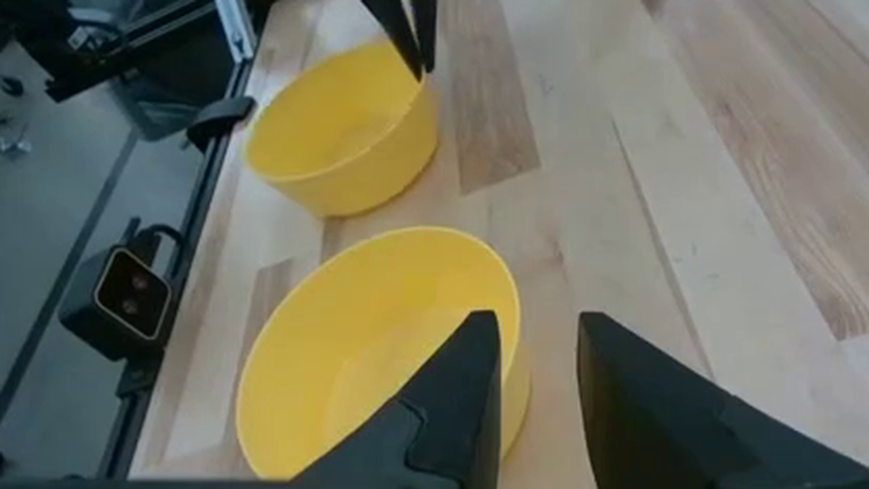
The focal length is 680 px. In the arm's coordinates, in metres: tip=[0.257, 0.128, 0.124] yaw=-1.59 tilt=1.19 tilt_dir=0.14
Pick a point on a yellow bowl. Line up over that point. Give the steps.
Yellow bowl: pixel (306, 144)
Spot straight below the gripper: below the picture
Offset right in the picture ≈ -0.171 m
Offset up in the picture ≈ 0.274 m
Picture right, in the arm's axes = (cos(yaw), sin(yaw)) = (cos(-1.59), sin(-1.59)) = (-0.019, -1.000)
Picture up, in the arm's axes = (-sin(yaw), cos(yaw)) = (1.000, -0.019)
Move = offset right * picture right + offset up * picture up = -0.171 * (-0.019, -1.000) + 0.274 * (1.000, -0.019) = (0.277, 0.166) m
New position = tip + move = (0.257, 0.128) + (0.277, 0.166) = (0.534, 0.294) m
Distance to move = sqrt(0.277^2 + 0.166^2) = 0.323 m
Lined up before moving (within 0.02 m)? 0.323 >= 0.02, so no
